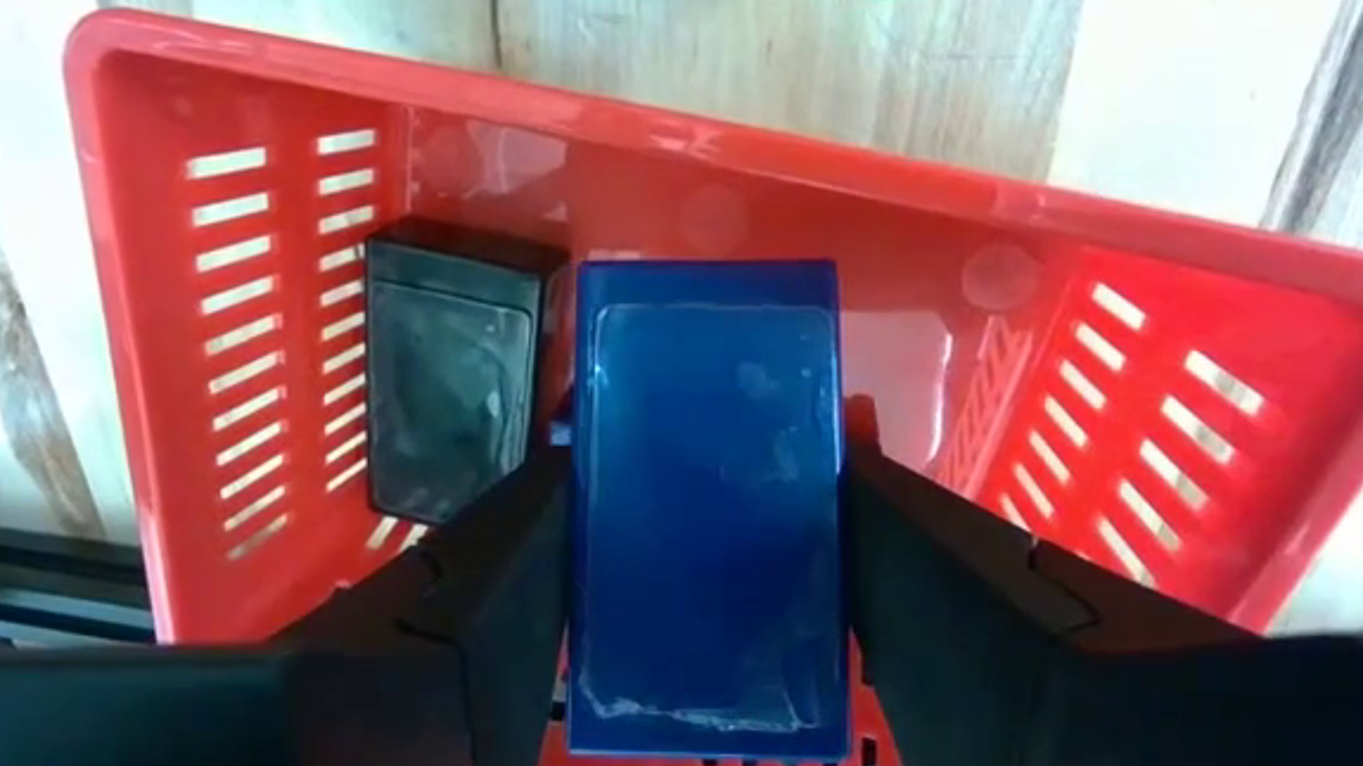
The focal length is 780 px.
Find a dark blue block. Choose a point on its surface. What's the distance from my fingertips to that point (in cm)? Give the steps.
Where the fingertips would meet: at (721, 488), depth: about 10.9 cm
Dark blue block: at (707, 629), depth: about 9.2 cm
Forward = object depth - fingertip depth = 9.2 - 10.9 = -1.7 cm
Right of the fingertips: about -0.3 cm
Down from the fingertips: about 1.4 cm
Distance = sqrt(forward^2 + right^2 + down^2) = sqrt((-1.7)^2 + (-0.3)^2 + 1.4^2) = 2.2 cm
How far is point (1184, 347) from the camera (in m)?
0.105
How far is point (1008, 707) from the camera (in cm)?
6.4
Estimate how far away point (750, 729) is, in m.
0.091
